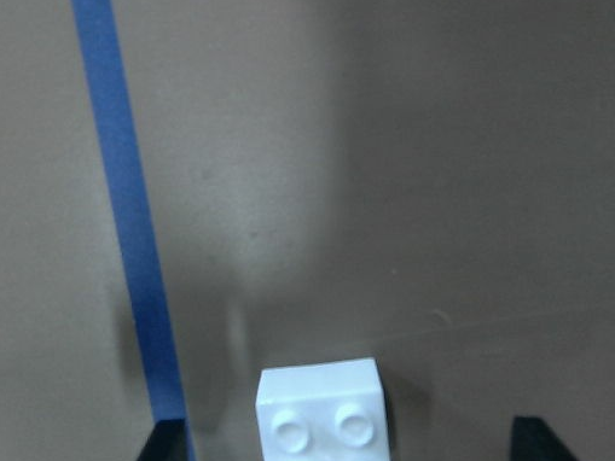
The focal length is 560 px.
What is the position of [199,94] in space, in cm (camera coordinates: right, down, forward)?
(-2.8, -3.6, 14.7)

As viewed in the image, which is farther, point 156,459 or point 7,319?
point 7,319

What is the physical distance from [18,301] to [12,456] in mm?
51

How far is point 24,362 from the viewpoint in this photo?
0.541 feet

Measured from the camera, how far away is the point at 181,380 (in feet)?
0.541

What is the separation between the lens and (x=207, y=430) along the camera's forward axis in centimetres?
16.8

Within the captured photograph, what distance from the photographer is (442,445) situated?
0.546 feet

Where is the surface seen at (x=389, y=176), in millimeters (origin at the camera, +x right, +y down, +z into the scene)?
(22, -14, 150)

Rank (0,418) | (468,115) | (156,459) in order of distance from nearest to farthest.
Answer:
1. (156,459)
2. (468,115)
3. (0,418)

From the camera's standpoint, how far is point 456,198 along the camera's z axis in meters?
0.151

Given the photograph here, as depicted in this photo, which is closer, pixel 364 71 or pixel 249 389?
pixel 364 71

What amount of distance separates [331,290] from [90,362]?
7.4 cm

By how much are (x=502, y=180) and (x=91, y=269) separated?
116 millimetres

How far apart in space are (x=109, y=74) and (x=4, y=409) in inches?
4.13

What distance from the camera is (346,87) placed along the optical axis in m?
0.146

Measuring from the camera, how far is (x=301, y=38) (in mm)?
143

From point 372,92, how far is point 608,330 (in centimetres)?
9.4

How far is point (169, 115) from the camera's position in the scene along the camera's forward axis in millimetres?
149

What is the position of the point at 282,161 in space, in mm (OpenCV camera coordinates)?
(-7, -19, 150)

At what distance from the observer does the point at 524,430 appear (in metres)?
0.137

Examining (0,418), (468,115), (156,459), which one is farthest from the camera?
(0,418)

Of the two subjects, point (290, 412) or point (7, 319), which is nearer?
point (290, 412)

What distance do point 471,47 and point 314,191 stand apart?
5.5 cm
